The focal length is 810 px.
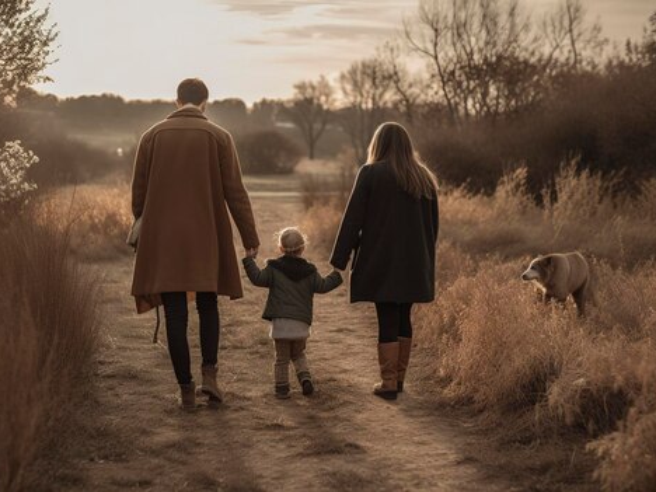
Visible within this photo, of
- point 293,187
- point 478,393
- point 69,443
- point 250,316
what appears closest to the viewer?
point 69,443

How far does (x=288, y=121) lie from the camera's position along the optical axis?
7622 cm

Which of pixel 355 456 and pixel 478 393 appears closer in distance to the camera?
pixel 355 456

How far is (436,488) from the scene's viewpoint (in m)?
4.10

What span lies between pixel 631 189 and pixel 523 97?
32.2 ft

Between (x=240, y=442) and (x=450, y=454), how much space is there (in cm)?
121

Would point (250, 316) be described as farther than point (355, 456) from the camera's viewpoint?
Yes

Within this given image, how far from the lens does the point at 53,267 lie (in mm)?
5421

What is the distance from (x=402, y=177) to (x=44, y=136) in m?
30.8

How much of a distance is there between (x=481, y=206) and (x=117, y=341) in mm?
8685

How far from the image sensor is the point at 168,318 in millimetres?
5230

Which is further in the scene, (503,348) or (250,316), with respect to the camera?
(250,316)

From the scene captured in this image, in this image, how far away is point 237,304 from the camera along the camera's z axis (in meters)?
9.54

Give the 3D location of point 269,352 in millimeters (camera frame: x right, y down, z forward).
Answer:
(-521, 953, 7220)

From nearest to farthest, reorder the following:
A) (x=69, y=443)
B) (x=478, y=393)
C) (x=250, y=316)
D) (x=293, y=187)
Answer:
(x=69, y=443) → (x=478, y=393) → (x=250, y=316) → (x=293, y=187)

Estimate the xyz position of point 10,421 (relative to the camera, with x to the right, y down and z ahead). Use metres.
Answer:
(-1.35, 0.75, 3.40)

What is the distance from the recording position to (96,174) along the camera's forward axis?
3637cm

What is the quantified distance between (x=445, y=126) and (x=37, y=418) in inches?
810

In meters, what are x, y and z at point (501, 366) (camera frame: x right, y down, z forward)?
(1.15, 0.80, 5.42)

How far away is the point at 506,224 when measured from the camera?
41.9ft

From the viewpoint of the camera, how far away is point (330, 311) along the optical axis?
9.21 m

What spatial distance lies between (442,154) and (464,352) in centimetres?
1481

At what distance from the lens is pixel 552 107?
19911mm
